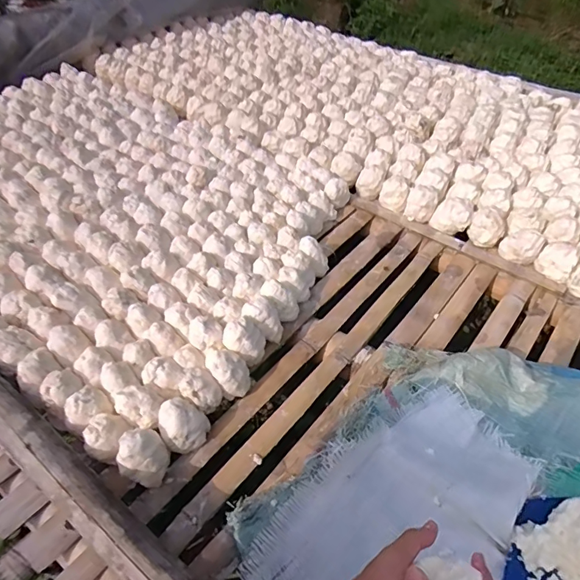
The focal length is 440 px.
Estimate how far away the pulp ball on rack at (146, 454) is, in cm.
66.0
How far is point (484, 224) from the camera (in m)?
1.063
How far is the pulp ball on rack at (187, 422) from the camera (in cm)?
70.2
